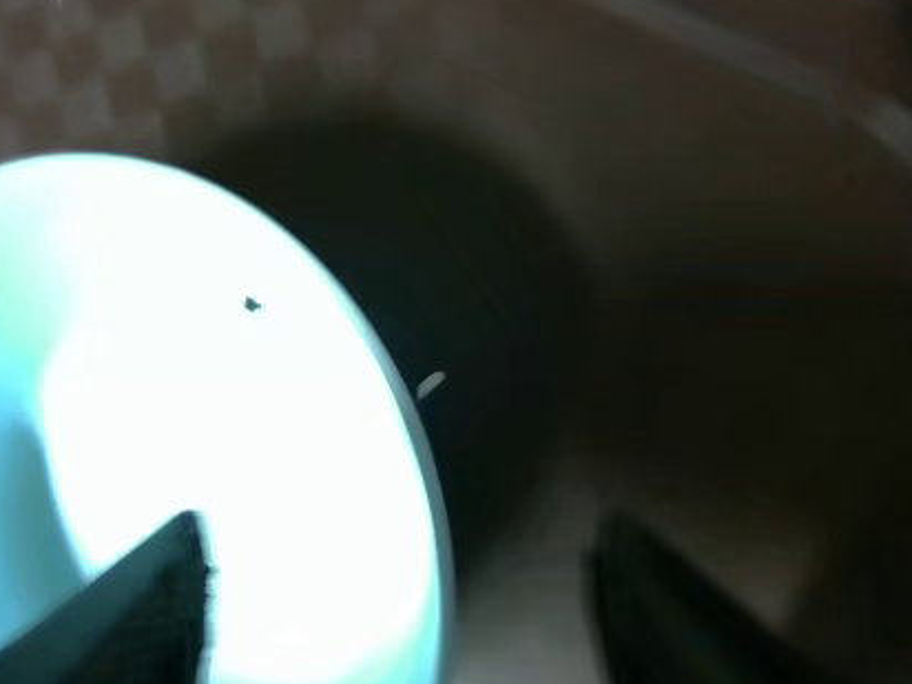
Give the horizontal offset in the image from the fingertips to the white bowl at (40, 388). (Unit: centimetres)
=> 7.1 centimetres left
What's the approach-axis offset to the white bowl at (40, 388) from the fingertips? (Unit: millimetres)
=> 53 millimetres
